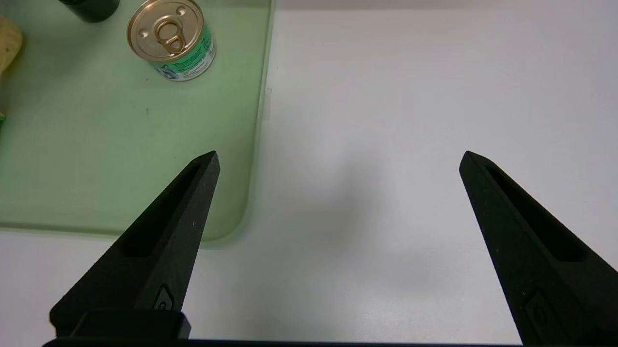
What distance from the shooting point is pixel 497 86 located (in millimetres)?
280

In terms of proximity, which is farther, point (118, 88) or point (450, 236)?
point (118, 88)

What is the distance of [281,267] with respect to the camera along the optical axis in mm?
242

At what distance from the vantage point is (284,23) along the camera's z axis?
0.32 metres

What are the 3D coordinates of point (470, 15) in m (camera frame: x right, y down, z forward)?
(0.157, -0.154, 0.306)

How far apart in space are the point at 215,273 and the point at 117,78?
209 mm

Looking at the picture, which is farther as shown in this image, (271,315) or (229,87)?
(229,87)

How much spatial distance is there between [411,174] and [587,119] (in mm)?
160

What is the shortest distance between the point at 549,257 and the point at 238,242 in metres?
0.21

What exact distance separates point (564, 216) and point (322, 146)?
0.20 m

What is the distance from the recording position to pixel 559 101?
0.893 ft

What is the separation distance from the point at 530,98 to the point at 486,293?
173 mm

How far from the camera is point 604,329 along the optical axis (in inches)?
2.41

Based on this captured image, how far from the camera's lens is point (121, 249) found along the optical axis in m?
0.08

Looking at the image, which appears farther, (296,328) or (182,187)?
(296,328)

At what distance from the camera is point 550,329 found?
0.243 ft

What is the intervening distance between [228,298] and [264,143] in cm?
12.9

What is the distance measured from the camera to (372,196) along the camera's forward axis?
10.06 inches

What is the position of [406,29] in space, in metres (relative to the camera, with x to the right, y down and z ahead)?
(0.094, -0.140, 0.305)

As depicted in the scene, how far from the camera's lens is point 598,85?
0.27 metres

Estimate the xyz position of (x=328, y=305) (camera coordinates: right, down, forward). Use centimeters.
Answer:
(1.5, 9.8, 23.2)

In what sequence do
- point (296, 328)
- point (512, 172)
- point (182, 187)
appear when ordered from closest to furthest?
point (182, 187), point (296, 328), point (512, 172)

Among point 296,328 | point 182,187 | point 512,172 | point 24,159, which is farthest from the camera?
point 24,159
